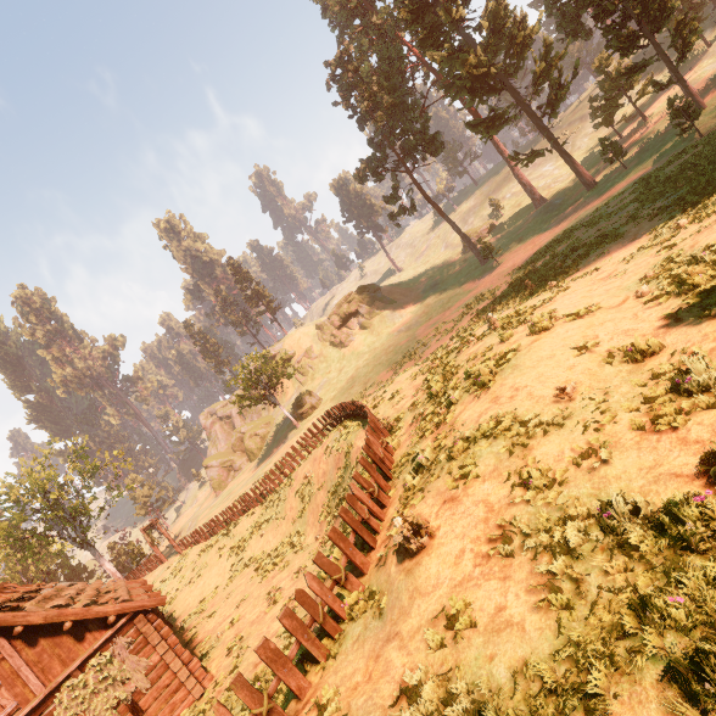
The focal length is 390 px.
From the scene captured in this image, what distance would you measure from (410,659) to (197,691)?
37.4ft

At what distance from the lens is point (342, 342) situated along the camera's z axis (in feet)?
185

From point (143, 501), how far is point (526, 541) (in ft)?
239

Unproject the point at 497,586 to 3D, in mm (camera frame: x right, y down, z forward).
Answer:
(2014, 3302, 5602)

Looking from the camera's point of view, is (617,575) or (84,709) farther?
(84,709)

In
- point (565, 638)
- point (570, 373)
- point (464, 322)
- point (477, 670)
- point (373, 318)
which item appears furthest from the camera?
point (373, 318)

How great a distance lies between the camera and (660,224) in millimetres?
16315

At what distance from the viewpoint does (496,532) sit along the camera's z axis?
645cm

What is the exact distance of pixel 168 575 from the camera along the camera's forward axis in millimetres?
30500

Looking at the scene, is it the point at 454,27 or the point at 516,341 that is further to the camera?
the point at 454,27

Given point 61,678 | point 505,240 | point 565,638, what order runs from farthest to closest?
1. point 505,240
2. point 61,678
3. point 565,638

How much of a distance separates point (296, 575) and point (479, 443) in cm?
1160

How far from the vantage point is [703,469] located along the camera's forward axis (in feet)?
17.1

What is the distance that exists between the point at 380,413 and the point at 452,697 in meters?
13.3

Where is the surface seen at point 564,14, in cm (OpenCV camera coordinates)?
(1890, -3148, 3607)

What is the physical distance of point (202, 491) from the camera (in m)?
69.3

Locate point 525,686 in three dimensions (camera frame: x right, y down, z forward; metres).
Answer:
(1.87, 3.67, 4.33)

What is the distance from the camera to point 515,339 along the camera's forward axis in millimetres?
12147

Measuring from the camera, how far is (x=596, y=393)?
7.91 m

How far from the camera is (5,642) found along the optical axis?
11476 mm

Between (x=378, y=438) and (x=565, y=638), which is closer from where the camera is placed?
(x=565, y=638)

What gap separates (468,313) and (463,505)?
91.1 feet

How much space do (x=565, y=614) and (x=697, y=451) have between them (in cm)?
299
